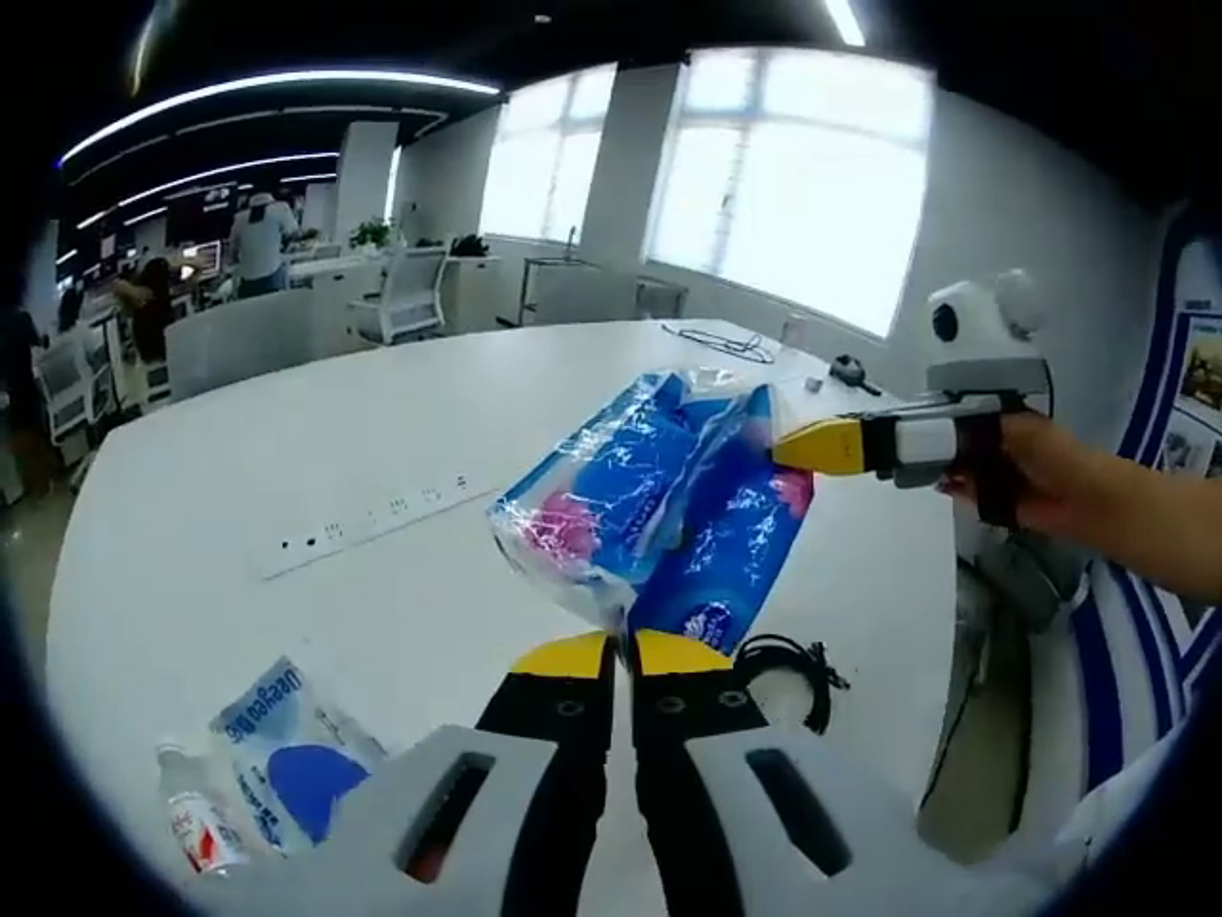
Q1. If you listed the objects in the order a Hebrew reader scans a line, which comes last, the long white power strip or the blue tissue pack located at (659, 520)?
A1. The long white power strip

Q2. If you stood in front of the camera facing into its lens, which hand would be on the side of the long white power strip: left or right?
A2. Right

